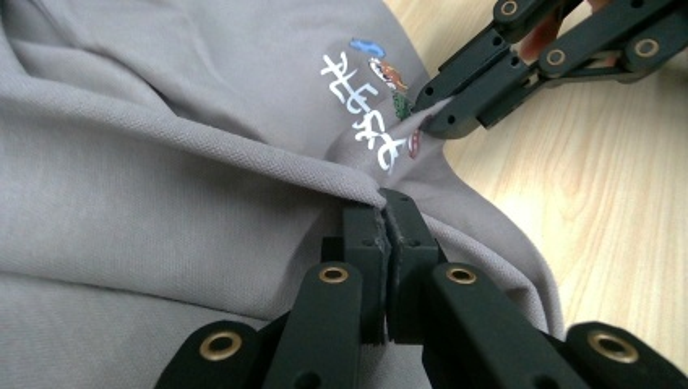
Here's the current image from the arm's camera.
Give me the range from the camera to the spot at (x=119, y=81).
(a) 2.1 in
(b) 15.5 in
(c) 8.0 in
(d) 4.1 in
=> (d)
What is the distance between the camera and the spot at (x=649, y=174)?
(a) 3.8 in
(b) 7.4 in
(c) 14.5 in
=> (b)
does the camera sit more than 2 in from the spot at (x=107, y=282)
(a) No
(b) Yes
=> (b)
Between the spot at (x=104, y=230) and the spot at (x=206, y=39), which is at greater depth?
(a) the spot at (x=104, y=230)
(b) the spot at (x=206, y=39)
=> (b)
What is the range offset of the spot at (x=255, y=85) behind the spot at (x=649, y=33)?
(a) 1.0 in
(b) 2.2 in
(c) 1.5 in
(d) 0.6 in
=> (b)
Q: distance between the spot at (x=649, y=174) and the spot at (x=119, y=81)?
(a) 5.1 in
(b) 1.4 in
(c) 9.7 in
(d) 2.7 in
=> (c)
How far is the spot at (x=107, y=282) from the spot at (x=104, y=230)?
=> 0.6 in
